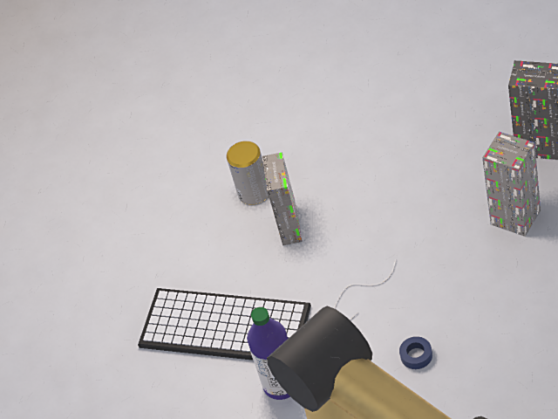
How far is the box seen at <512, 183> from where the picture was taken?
It's 10.0 ft away.

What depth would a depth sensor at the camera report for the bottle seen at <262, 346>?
It's about 9.5 ft away.

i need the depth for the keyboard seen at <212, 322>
Somewhere near 10.3 ft.

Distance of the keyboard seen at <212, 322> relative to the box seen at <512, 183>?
Best guess: 2.0 ft.

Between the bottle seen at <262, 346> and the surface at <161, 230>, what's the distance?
Estimated: 1.6 ft.

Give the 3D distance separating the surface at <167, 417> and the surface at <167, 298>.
They're about 0.8 ft apart.

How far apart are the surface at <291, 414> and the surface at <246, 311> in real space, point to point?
Straight line: 0.8 ft.

